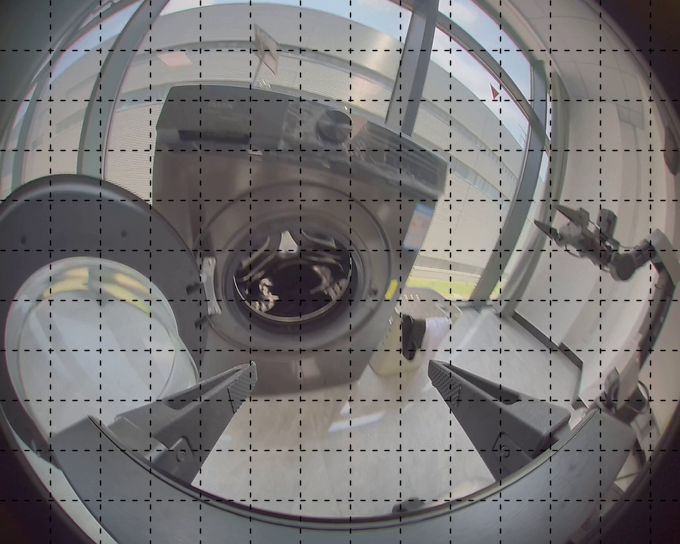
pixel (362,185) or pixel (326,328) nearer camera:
pixel (362,185)
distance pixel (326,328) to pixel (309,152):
40.8 cm
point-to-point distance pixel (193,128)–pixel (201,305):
29.9 cm
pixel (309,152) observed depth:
26.6 cm
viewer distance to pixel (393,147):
29.8 cm
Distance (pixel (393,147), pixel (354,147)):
8.0 cm
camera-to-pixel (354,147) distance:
28.0 cm
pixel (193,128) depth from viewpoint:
18.9 cm
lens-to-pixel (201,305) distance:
29.0 cm
